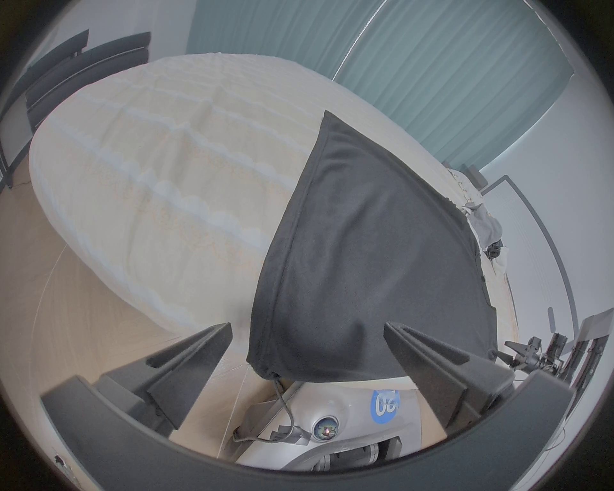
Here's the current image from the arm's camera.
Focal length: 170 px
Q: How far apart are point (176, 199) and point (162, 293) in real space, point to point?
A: 7 cm.
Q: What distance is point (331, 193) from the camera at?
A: 18 cm.
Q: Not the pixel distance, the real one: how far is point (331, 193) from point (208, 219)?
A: 13 cm.
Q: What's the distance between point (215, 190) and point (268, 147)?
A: 9 cm.
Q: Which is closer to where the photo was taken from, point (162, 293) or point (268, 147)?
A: Point (162, 293).
